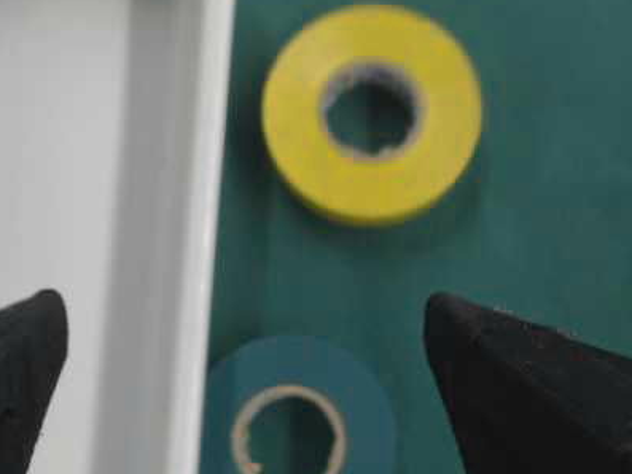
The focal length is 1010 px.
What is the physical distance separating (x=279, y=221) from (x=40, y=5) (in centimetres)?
12.3

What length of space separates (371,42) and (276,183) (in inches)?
2.38

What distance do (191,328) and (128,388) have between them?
51 millimetres

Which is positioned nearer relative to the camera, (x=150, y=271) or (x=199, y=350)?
(x=199, y=350)

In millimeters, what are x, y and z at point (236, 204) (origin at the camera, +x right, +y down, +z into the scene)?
(-29, -12, 370)

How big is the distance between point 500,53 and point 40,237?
18.2 cm

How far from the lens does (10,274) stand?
1.187 feet

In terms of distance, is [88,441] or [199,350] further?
[88,441]

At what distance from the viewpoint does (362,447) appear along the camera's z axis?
336 millimetres

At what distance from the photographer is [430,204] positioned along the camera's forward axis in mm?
362

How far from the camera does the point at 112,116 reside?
374 millimetres

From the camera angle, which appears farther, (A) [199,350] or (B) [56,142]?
(B) [56,142]

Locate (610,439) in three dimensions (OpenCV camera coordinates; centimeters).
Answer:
(2.9, 2.0, 10.3)

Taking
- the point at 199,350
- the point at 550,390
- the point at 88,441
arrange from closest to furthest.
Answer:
the point at 550,390 → the point at 199,350 → the point at 88,441

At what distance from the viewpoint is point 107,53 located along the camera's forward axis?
1.240ft

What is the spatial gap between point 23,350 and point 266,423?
21.8 centimetres

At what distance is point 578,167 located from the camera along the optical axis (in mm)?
374

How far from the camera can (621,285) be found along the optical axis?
14.43 inches

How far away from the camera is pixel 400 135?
14.75 inches

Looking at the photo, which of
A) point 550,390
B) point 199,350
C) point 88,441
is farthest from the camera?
point 88,441

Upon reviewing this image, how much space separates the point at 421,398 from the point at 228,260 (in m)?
0.084

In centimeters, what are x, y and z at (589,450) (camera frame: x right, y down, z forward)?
(2.8, 2.2, 10.7)

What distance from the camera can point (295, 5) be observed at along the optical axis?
1.259 feet
